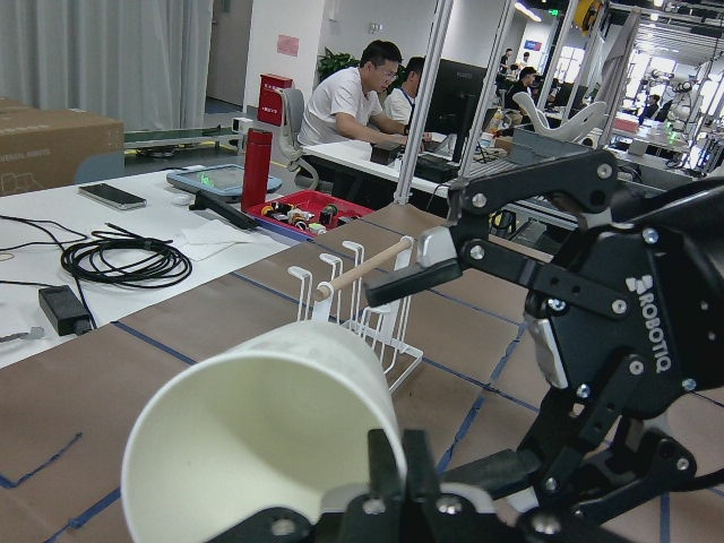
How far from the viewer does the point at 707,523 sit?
0.601m

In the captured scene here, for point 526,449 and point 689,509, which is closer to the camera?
point 526,449

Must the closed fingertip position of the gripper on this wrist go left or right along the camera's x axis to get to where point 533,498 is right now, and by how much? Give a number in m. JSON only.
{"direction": "right", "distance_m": 0.056}

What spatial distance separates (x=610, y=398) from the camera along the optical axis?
0.665 ft

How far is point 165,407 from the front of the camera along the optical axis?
0.164 meters

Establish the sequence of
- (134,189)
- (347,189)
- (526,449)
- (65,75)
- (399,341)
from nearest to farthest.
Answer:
(526,449) < (399,341) < (134,189) < (347,189) < (65,75)

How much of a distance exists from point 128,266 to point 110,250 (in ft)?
0.299

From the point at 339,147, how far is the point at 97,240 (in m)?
1.526

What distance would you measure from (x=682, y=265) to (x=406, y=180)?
128.4 cm

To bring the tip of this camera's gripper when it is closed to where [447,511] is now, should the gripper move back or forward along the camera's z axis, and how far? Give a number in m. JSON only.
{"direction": "back", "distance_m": 0.049}

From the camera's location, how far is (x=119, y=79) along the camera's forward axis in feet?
12.685

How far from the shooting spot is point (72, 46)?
349.9 cm

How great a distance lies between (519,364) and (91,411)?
0.607 m

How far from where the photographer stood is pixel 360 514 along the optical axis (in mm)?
110

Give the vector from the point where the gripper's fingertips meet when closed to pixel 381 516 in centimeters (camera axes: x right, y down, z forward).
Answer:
(-0.9, -0.7, -5.0)

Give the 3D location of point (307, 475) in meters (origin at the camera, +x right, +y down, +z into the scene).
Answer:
(-0.023, 0.080, 0.207)

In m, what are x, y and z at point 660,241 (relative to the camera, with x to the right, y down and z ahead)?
(0.114, -0.012, 0.202)

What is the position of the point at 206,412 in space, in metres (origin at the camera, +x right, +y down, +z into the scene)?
(-0.056, 0.049, 0.185)

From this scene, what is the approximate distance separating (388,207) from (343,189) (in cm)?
92.6

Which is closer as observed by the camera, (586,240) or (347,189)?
(586,240)

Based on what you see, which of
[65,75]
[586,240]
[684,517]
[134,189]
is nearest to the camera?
[586,240]

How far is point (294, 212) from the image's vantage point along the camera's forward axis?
54.62 inches

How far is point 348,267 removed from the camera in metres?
1.040

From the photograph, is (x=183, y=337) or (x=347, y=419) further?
(x=183, y=337)

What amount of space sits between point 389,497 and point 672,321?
0.149 meters

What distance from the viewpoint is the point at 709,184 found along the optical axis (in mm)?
213

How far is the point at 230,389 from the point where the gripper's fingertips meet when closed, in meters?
0.074
